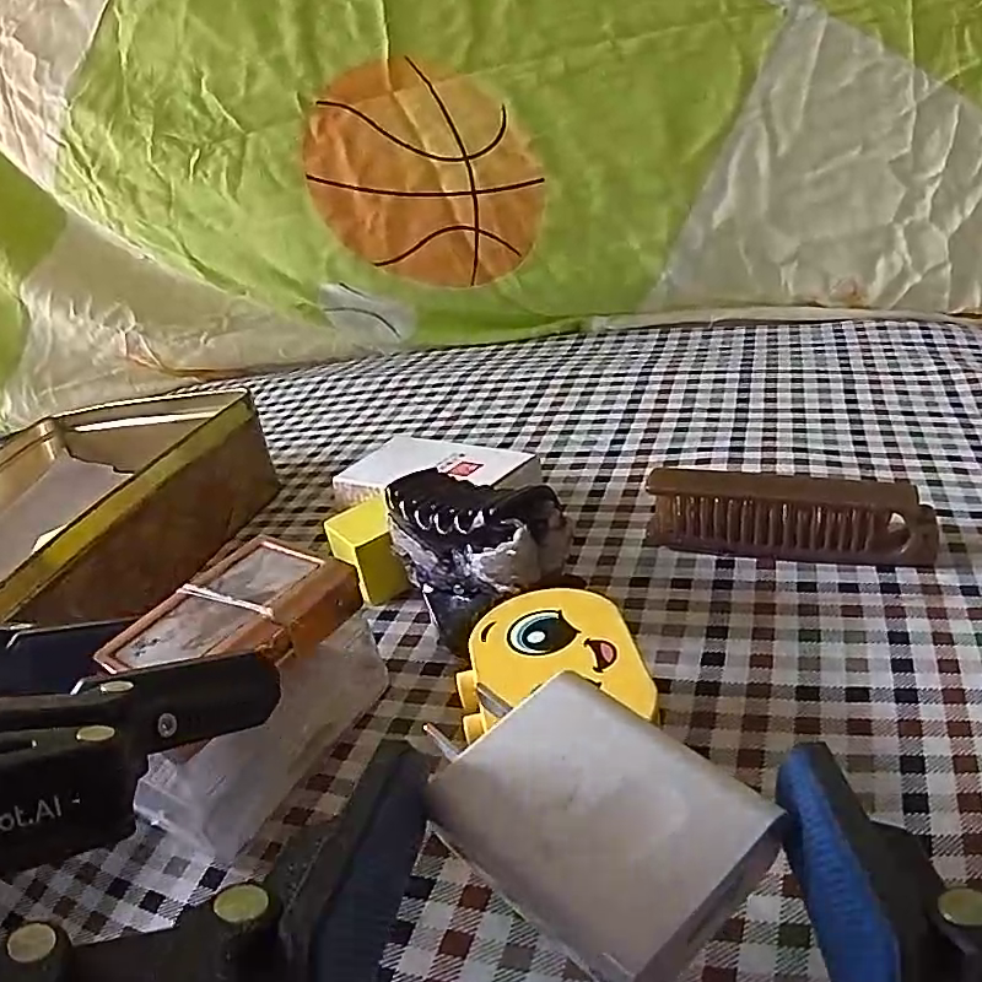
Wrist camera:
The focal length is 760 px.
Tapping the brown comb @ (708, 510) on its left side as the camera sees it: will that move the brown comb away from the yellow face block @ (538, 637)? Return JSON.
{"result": "yes"}

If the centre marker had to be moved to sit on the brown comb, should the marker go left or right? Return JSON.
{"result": "right"}

